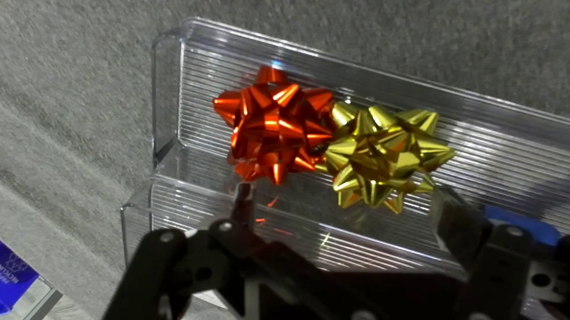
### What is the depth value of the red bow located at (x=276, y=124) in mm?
156 mm from the camera.

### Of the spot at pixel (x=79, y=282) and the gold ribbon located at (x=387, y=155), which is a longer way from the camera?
the spot at pixel (x=79, y=282)

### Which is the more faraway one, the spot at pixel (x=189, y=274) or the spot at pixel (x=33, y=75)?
The spot at pixel (x=33, y=75), by depth.

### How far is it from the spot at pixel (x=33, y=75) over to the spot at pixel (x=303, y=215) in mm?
Just about 202 mm.

